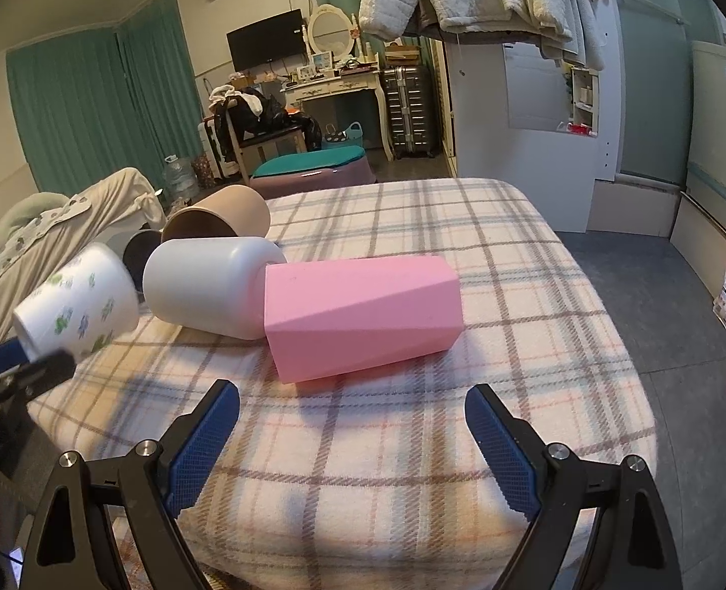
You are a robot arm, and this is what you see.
The spot at [309, 310] and the spot at [170, 76] differ in depth, and the closer of them is the spot at [309, 310].
From the look of it, the spot at [384, 330] is 14.5 centimeters from the camera.
Along the camera's viewing axis, the spot at [257, 181] is 74.3 centimeters out.
The spot at [268, 472] and the spot at [466, 231] differ in depth, and the closer of them is the spot at [268, 472].
The image puts the spot at [341, 99] at a depth of 213.7 centimeters.
